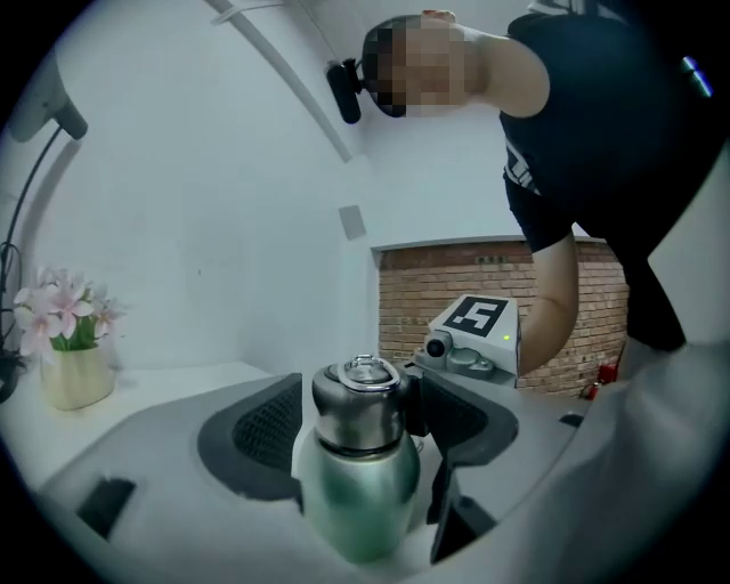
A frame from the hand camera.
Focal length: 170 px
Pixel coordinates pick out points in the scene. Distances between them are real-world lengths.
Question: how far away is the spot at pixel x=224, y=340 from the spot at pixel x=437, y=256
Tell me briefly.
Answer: About 1257 mm, straight-line.

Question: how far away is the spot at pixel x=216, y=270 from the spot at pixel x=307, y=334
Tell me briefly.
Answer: About 481 mm, straight-line.

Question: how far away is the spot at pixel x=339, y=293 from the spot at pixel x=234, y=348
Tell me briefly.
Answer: About 697 mm, straight-line.

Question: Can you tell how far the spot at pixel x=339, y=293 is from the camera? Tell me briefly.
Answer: Estimated at 1077 mm.

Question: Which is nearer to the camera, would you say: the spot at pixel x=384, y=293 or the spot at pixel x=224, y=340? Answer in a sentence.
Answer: The spot at pixel x=224, y=340 is closer to the camera.

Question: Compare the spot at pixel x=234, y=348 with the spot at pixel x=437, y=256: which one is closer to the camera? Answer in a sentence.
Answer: The spot at pixel x=234, y=348 sits closer.

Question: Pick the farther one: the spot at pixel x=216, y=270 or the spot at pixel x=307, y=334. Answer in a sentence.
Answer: The spot at pixel x=307, y=334 is further.

